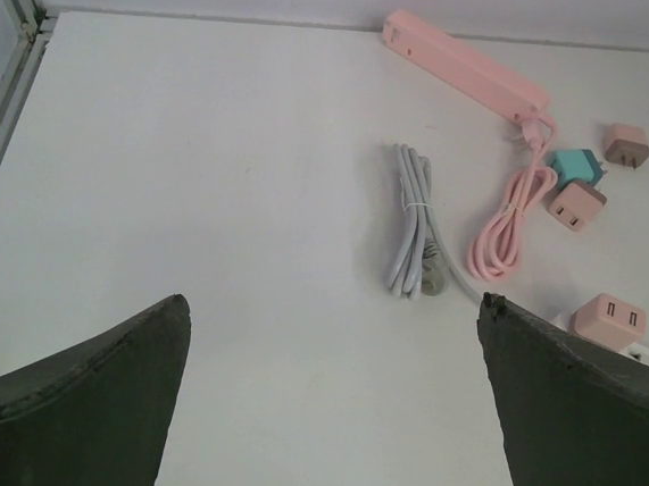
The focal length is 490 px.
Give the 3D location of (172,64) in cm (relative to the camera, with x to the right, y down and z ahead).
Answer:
(-17.9, -21.1, 58.1)

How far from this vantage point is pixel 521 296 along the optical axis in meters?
0.458

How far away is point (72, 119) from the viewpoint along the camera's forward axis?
0.520 m

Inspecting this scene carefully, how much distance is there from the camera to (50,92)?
1.764 feet

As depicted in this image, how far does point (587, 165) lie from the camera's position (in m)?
0.524

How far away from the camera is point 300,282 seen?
0.443m

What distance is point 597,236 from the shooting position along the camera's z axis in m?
0.507

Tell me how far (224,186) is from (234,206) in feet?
0.088

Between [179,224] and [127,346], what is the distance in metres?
0.371

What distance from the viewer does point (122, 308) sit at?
41.4cm

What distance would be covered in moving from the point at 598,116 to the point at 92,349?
0.675m

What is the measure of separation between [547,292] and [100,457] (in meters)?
0.452

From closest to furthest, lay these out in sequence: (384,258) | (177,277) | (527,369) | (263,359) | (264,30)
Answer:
(527,369) < (263,359) < (177,277) < (384,258) < (264,30)

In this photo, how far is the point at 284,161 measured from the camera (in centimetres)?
51.7

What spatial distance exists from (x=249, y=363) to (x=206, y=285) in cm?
8.2

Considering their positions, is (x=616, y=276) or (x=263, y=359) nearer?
(x=263, y=359)

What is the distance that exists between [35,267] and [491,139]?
0.489 metres

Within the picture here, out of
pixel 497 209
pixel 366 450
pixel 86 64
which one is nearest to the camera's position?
pixel 366 450

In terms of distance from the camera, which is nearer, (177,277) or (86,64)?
(177,277)

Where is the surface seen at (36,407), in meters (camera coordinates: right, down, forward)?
(-0.043, 0.025, 0.074)

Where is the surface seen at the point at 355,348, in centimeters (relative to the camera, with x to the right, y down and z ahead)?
(2.7, 9.0, 41.5)

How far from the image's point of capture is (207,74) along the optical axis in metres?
0.577

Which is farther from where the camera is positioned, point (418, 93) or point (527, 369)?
point (418, 93)
